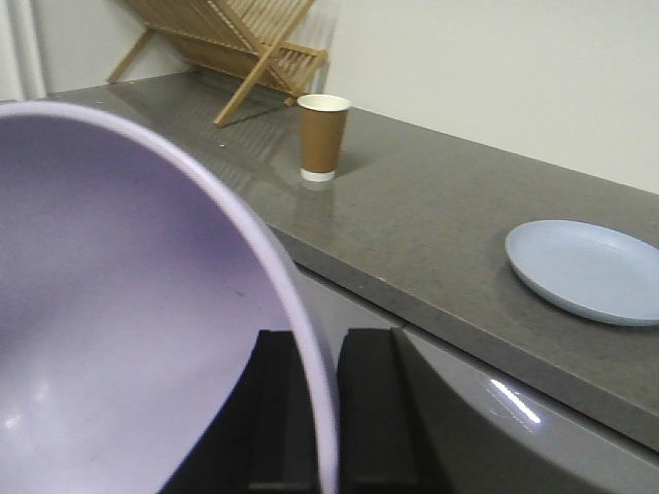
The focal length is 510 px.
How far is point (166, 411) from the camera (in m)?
0.154
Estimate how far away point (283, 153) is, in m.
0.990
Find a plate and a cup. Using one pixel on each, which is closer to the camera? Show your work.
Plate: at (591, 270), depth ≈ 68.2 cm
Cup: at (323, 112), depth ≈ 81.9 cm
Depths: 68.2 < 81.9
Closer: plate
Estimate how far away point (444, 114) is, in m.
1.194
